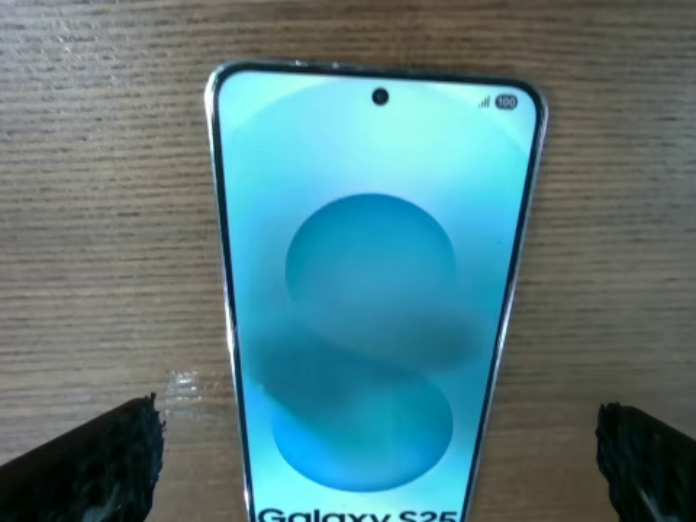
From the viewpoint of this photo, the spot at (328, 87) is 0.098 m away.
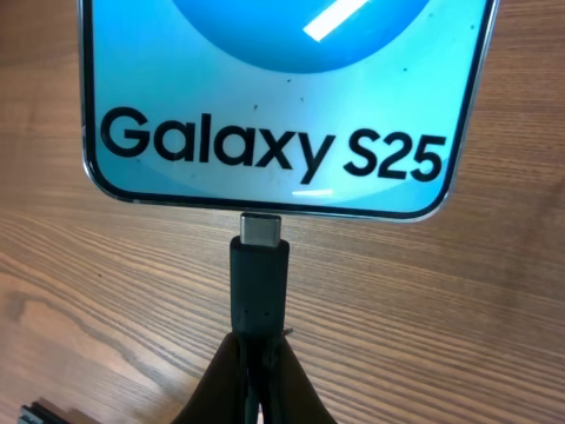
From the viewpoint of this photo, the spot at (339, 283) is 0.340 m away.
